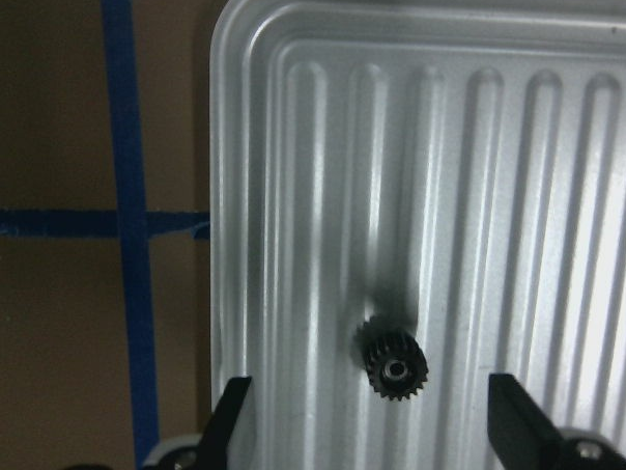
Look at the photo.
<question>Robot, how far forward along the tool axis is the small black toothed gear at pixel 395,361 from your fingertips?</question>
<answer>Approx. 0.9 centimeters.</answer>
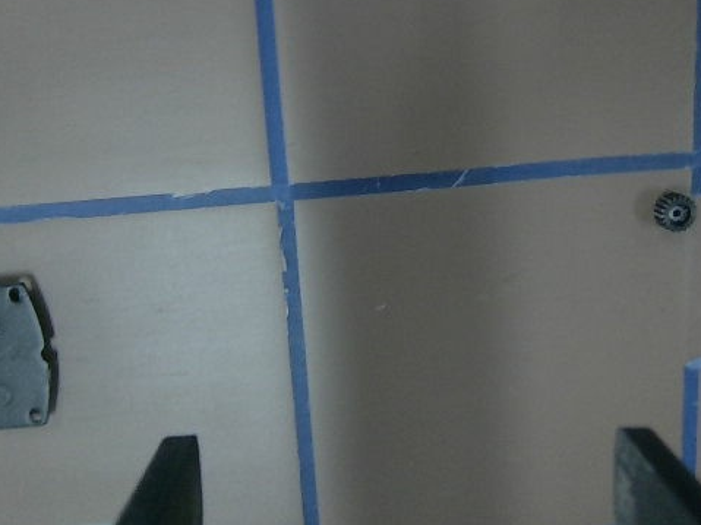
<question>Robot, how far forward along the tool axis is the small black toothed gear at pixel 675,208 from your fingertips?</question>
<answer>Approx. 23.3 centimeters.</answer>
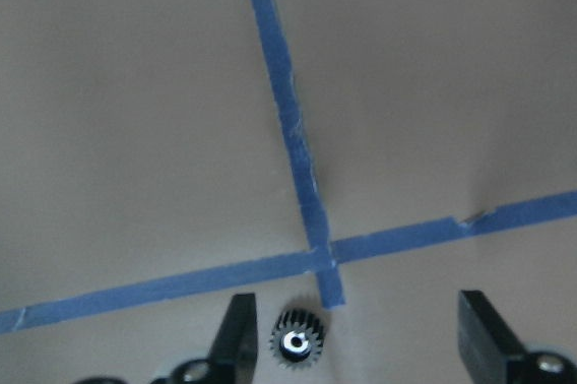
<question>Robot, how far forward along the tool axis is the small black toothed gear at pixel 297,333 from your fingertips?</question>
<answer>Approx. 4.2 centimeters.</answer>
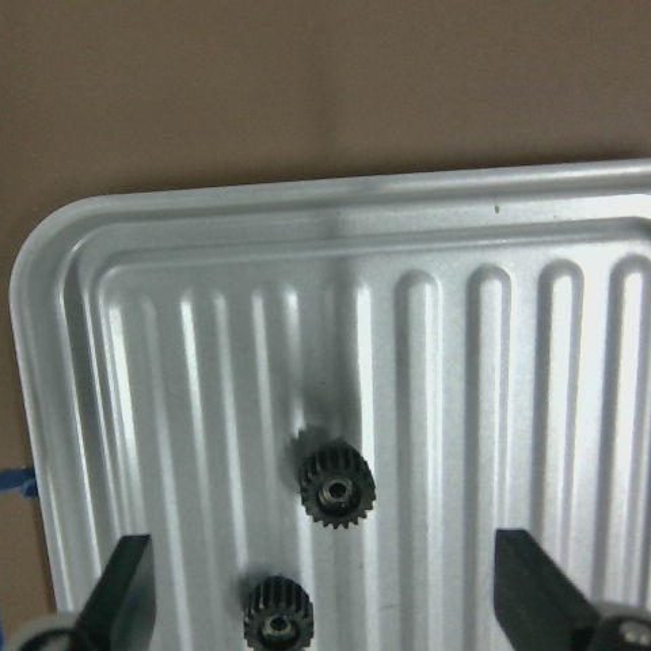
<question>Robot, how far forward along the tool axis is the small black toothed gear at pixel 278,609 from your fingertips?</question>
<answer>Approx. 2.3 centimeters.</answer>
